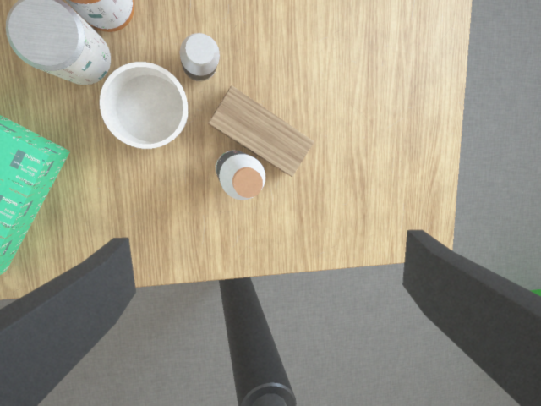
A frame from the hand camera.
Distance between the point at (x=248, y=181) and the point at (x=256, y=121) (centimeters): 12.6 centimetres
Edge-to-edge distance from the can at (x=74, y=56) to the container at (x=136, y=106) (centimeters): 1.7 centimetres
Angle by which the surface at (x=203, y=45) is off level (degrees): 0 degrees
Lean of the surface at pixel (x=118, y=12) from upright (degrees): 0 degrees
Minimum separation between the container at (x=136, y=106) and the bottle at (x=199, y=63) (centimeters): 1.6 centimetres
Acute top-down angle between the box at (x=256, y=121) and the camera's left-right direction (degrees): 33 degrees
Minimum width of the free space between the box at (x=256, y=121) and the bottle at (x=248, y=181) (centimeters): 0.7 centimetres
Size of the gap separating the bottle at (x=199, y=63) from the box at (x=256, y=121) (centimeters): 2.6 centimetres
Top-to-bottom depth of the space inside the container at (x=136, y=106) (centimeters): 5.9 centimetres
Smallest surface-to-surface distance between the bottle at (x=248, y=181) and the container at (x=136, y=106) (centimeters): 5.9 centimetres
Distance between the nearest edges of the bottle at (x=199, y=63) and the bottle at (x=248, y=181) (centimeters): 9.5 centimetres
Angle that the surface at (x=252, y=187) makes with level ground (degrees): 0 degrees
